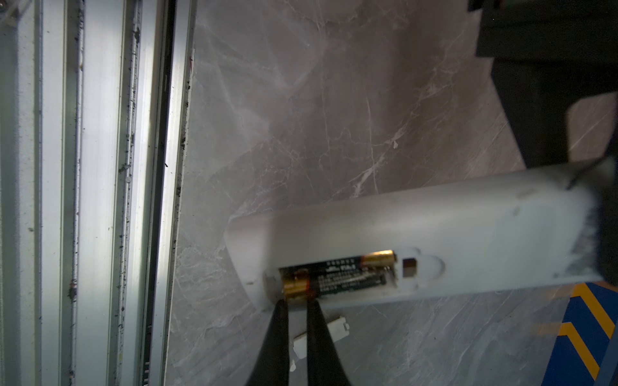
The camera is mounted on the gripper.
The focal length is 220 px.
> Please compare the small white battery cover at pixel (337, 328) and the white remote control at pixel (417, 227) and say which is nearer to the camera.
the white remote control
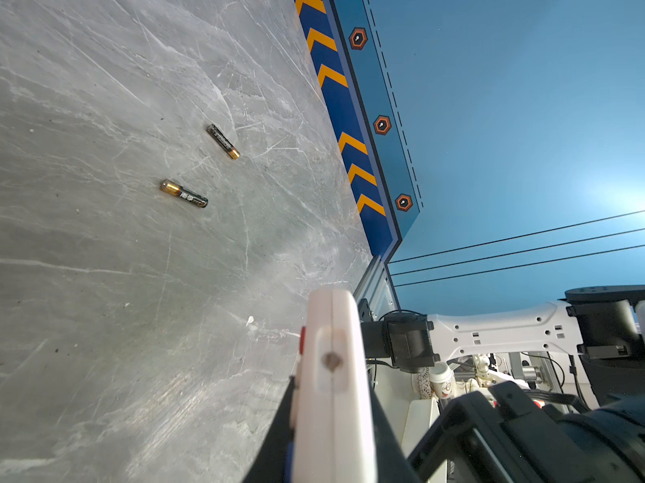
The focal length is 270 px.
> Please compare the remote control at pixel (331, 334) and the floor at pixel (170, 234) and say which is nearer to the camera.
the remote control
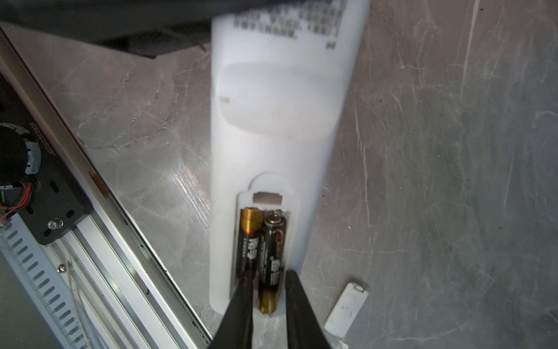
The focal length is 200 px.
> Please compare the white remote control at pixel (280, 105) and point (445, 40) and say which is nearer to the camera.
the white remote control at pixel (280, 105)
